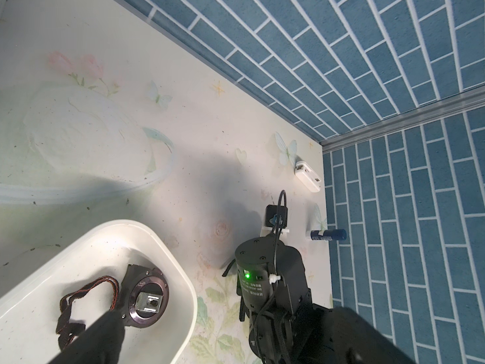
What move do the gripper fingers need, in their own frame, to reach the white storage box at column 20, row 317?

20.3 centimetres left, then 11.6 centimetres down, then 7.7 centimetres forward

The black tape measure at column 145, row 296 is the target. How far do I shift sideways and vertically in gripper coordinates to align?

9.9 centimetres left, then 14.4 centimetres down

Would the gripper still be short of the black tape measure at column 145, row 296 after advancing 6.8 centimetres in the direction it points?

yes

